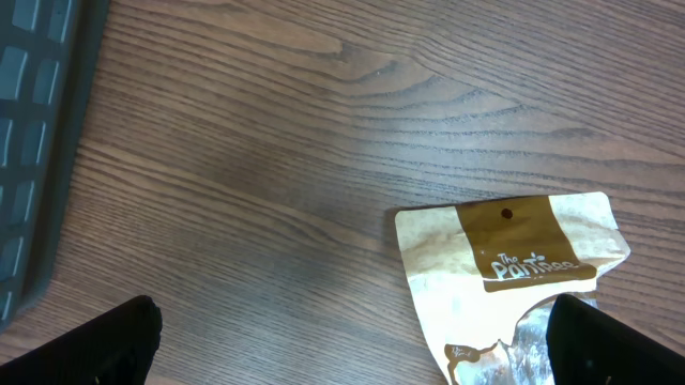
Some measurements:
The real-world distance between the point at (632, 26) and the point at (647, 219) is approximately 0.138 m.
The estimated depth of the point at (61, 283) from the camera is 0.265 m.
The camera's distance to the point at (442, 140) comes out to 0.248 m.
Taking depth into account, the point at (61, 283) and the point at (2, 225) are 0.087 m apart.
In the real scene, the point at (442, 140) and the point at (71, 75) are separated by 0.250 m, point to point.
Along the camera's viewing axis, the point at (425, 233) is 0.236 m out.
Seen from the camera, the point at (2, 225) lies at a depth of 0.198 m.
The z-distance from the camera to the point at (632, 26) is 0.238 m.
